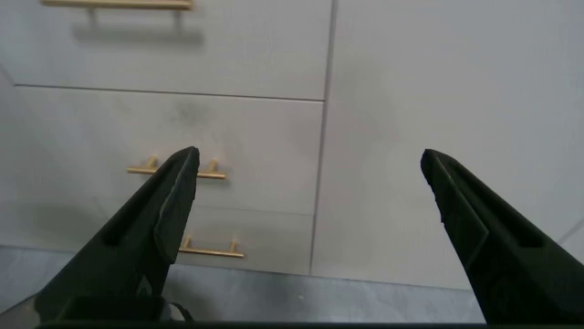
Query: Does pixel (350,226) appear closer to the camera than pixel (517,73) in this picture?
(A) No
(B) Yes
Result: (A) No
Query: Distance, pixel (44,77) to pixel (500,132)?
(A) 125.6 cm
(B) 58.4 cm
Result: (B) 58.4 cm
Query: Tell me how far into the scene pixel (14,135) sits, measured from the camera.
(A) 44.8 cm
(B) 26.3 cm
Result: (A) 44.8 cm
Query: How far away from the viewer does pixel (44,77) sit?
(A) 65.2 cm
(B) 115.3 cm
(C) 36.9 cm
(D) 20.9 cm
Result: (C) 36.9 cm
